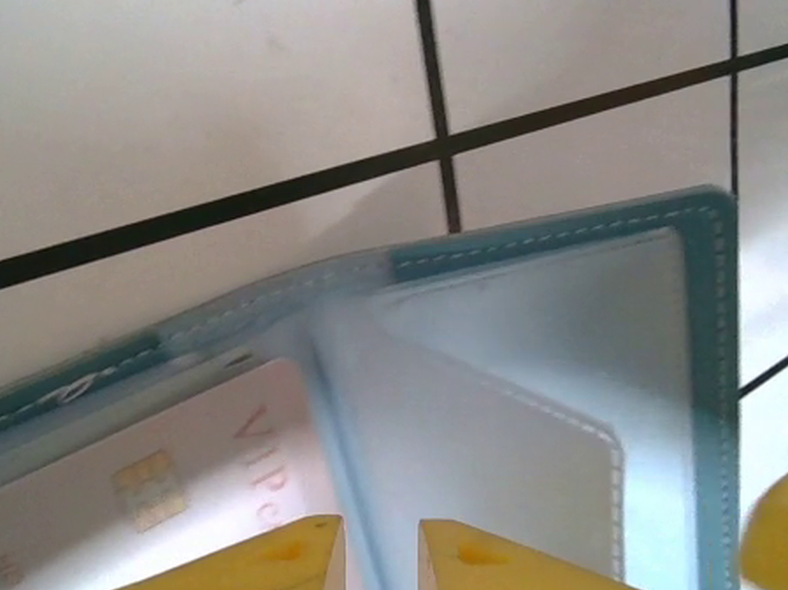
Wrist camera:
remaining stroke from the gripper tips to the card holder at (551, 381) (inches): 2.4
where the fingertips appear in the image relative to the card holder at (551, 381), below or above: below
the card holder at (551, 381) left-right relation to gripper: right
